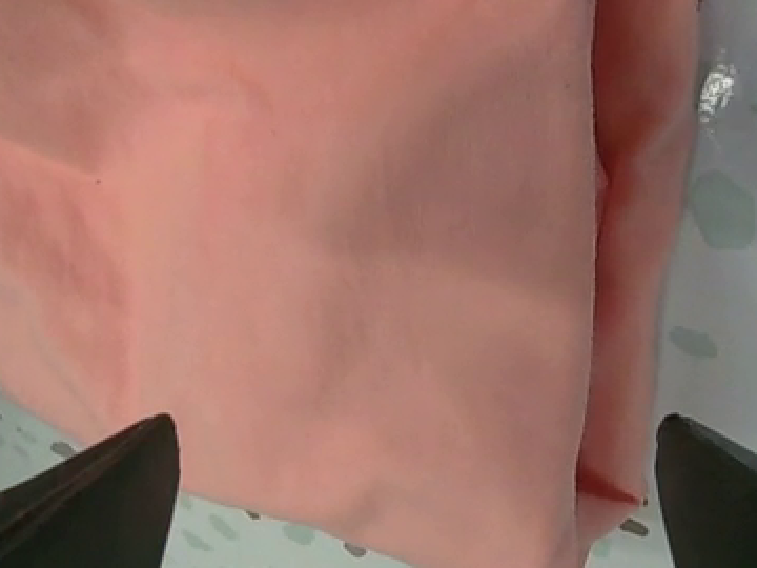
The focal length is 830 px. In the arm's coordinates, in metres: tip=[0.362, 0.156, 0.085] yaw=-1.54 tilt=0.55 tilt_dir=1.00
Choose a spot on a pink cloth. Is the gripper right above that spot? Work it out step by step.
Pink cloth: pixel (217, 104)
Spot straight below the gripper: (486, 344)
Offset right in the picture: about -0.076 m
Offset up in the picture: about 0.035 m
Picture right, in the arm's axes = (cos(yaw), sin(yaw)) = (cos(-1.54), sin(-1.54)) = (0.031, -1.000)
Picture up, in the arm's axes = (-sin(yaw), cos(yaw)) = (1.000, 0.031)
Move = offset right * picture right + offset up * picture up = -0.076 * (0.031, -1.000) + 0.035 * (1.000, 0.031) = (0.033, 0.077) m
Target = tip + move = (0.362, 0.156) + (0.033, 0.077) = (0.395, 0.233) m
Length of the move = sqrt(0.033^2 + 0.077^2) = 0.084 m
Lined up (within 0.02 m)? 0.084 >= 0.02, so no
